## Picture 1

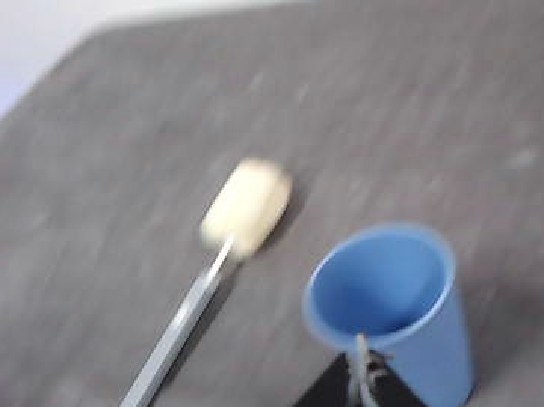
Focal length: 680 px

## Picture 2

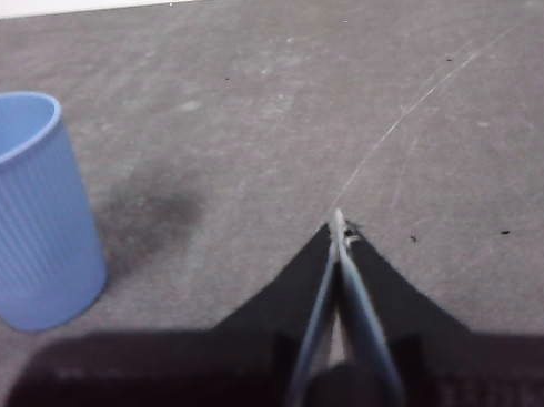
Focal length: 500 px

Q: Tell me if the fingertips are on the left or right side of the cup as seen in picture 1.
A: Left
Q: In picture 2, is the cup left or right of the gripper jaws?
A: Left
